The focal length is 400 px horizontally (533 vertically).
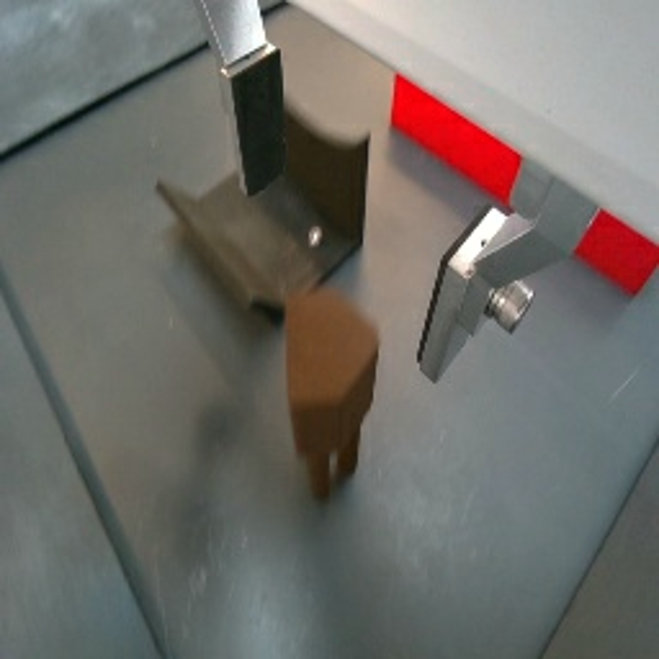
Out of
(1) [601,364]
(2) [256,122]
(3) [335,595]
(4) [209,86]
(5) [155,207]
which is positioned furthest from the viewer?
(4) [209,86]

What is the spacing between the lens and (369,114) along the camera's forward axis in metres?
0.391

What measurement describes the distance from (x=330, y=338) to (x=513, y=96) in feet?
0.333

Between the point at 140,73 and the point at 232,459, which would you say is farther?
the point at 140,73

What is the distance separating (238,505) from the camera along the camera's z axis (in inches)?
9.11

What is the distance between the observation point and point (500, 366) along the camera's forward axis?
265 millimetres

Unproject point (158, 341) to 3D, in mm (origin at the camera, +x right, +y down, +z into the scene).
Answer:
(-115, 6, 282)

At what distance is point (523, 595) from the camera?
0.678 feet

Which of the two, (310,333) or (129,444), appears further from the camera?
(129,444)

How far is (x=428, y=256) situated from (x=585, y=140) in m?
0.254

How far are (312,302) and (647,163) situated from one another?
12.2cm

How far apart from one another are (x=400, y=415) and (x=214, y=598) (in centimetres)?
13.1

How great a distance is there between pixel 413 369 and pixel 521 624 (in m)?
0.120

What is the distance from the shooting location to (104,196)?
35.0 centimetres

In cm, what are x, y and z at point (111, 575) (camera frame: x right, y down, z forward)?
(-10.6, 9.4, 20.2)

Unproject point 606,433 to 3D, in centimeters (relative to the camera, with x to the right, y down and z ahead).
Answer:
(17.4, 4.8, 24.3)

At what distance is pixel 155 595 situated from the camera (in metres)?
0.212

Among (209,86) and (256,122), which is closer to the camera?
(256,122)

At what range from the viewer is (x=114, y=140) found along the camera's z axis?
1.265 ft

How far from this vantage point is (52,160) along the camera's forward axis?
375 mm

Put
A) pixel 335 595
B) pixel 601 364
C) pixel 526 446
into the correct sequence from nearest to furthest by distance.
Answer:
pixel 335 595
pixel 526 446
pixel 601 364

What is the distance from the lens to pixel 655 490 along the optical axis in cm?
21.4
